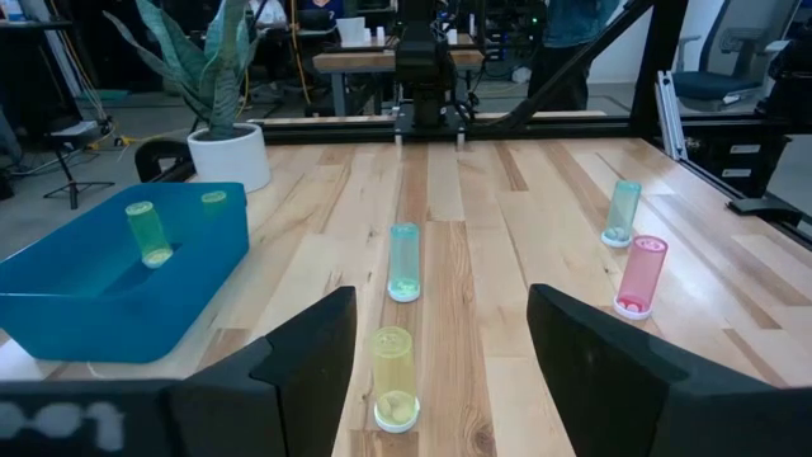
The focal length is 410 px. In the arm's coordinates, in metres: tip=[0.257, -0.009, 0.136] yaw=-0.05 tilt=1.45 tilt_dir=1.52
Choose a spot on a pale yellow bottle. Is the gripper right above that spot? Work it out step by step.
Pale yellow bottle: pixel (395, 380)
Where the gripper would land: below the picture
Gap right in the picture ≈ -0.021 m
Gap up in the picture ≈ 0.077 m
Picture right, in the arm's axes = (cos(yaw), sin(yaw)) = (cos(-0.05), sin(-0.05)) = (0.999, -0.050)
Picture up, in the arm's axes = (-sin(yaw), cos(yaw)) = (0.050, 0.999)
Move = gap right · picture right + gap up · picture up = -0.021 · (0.999, -0.050) + 0.077 · (0.050, 0.999) = (-0.017, 0.078) m
Goal = tip + move = (0.257, -0.009) + (-0.017, 0.078) = (0.240, 0.069) m
Length of the move = √((-0.017)² + 0.078²) = 0.080 m
Lined up (within 0.02 m)? 0.080 ≥ 0.02, so no
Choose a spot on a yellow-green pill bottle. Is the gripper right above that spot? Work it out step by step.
Yellow-green pill bottle: pixel (147, 235)
Where the gripper would land: below the picture
Gap right in the picture ≈ -0.261 m
Gap up in the picture ≈ 0.256 m
Picture right, in the arm's axes = (cos(yaw), sin(yaw)) = (cos(-0.05), sin(-0.05)) = (0.999, -0.050)
Picture up, in the arm's axes = (-sin(yaw), cos(yaw)) = (0.050, 0.999)
Move = gap right · picture right + gap up · picture up = -0.261 · (0.999, -0.050) + 0.256 · (0.050, 0.999) = (-0.248, 0.269) m
Goal = tip + move = (0.257, -0.009) + (-0.248, 0.269) = (0.009, 0.260) m
Length of the move = √((-0.248)² + 0.269²) = 0.366 m
Lined up (within 0.02 m)? 0.366 ≥ 0.02, so no
